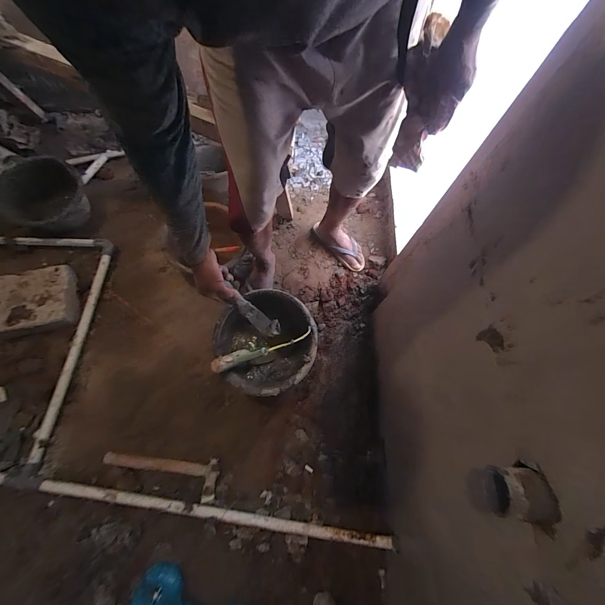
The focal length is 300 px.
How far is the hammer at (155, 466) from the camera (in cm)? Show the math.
Edge pixels: (103, 463), (219, 470)
Physical span parallel to the image plane ≈ 33.8 cm
Span in the image = √((219 − 103)² + (470 − 463)²) = 116 px
Depth = focal length × physical span ÷ span in the image = 300 × 33.8 ÷ 116 = 87.4 cm
